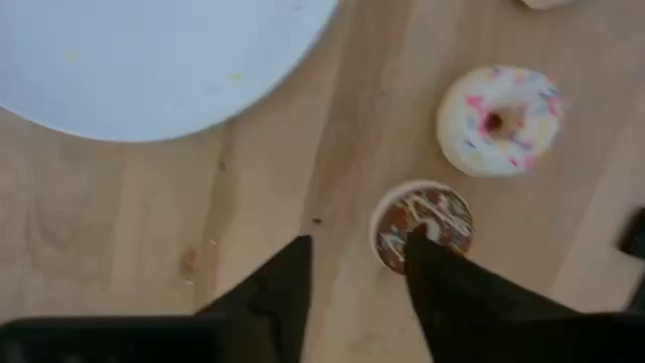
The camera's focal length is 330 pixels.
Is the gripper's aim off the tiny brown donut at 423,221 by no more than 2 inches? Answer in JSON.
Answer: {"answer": true}
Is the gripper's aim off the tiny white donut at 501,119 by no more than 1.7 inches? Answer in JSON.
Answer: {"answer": false}
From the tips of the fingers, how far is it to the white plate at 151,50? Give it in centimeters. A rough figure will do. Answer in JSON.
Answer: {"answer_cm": 12}
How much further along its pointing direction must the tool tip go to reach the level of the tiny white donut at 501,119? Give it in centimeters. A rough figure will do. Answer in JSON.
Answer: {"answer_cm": 5}
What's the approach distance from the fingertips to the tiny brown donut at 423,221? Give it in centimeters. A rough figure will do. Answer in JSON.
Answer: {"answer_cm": 3}
